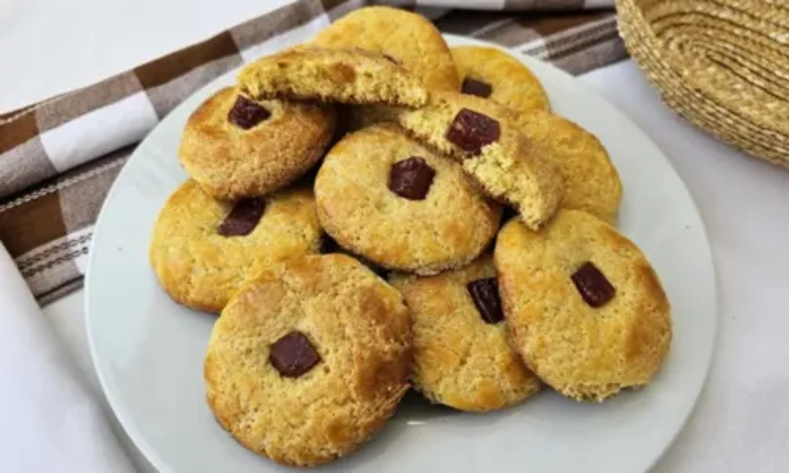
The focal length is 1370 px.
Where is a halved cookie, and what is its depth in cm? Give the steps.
Location: (333, 78)
Edge pixels: (242, 71), (423, 85)
Span in pixels = sqrt((423 - 242)^2 + (85 - 71)^2) = 182 px
Actual span: about 7.3 cm
Distance = focal length * actual span / span in pixels = 1370 * 7.3 / 182 = 55.0 cm
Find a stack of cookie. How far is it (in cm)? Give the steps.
Location: (401, 243)
Edge pixels: (164, 210), (657, 281)
Span in pixels = sqrt((657 - 164)^2 + (281 - 210)^2) = 498 px
Actual span: about 19.7 cm
Distance = focal length * actual span / span in pixels = 1370 * 19.7 / 498 = 54.2 cm
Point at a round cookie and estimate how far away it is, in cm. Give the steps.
Location: (308, 360)
Edge pixels: (237, 439), (382, 279)
Span in pixels = sqrt((382 - 237)^2 + (439 - 279)^2) = 216 px
Actual span: about 8.1 cm
Distance = focal length * actual span / span in pixels = 1370 * 8.1 / 216 = 51.4 cm
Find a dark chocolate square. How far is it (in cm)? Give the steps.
Location: (472, 131)
Edge pixels: (447, 130), (501, 131)
Span in pixels = sqrt((501 - 447)^2 + (131 - 130)^2) = 54 px
Actual span: about 2.1 cm
Distance = focal length * actual span / span in pixels = 1370 * 2.1 / 54 = 53.3 cm
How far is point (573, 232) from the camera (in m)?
0.55
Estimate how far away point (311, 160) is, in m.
0.56
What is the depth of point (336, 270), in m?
0.53
